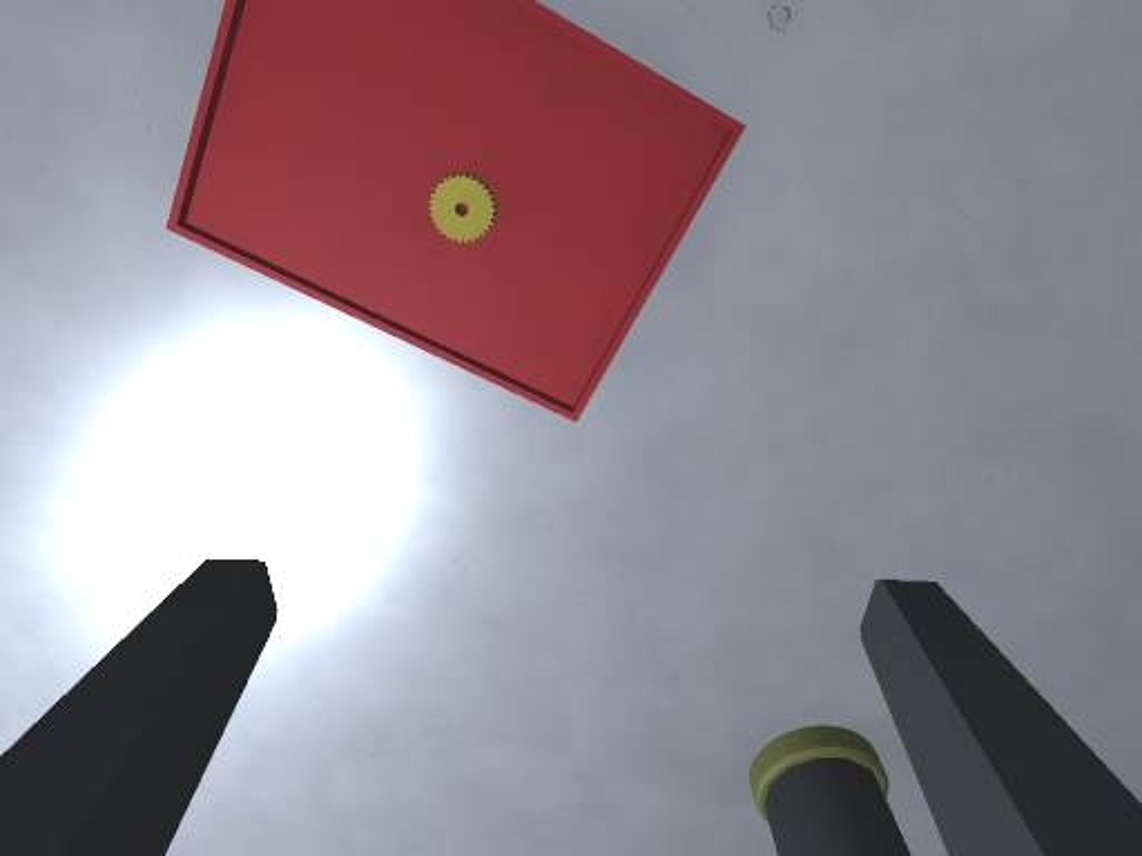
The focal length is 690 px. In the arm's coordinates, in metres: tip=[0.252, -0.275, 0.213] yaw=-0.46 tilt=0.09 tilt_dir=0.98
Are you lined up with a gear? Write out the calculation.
Gear: at (451, 208)
Going straight down, the gripper lands at: (573, 238)
Offset right in the picture: about -0.055 m
Offset up in the picture: about 0.014 m
Picture right, in the arm's axes = (cos(yaw), sin(yaw)) = (cos(-0.46), sin(-0.46)) = (0.896, -0.444)
Picture up, in the arm's axes = (-sin(yaw), cos(yaw)) = (0.444, 0.896)
Move = offset right * picture right + offset up * picture up = -0.055 * (0.896, -0.444) + 0.014 * (0.444, 0.896) = (-0.043, 0.037) m
New position = tip + move = (0.252, -0.275) + (-0.043, 0.037) = (0.209, -0.238) m
Length of the move = sqrt((-0.043)^2 + 0.037^2) = 0.057 m
Lined up (within 0.02 m)? 0.057 >= 0.02, so no
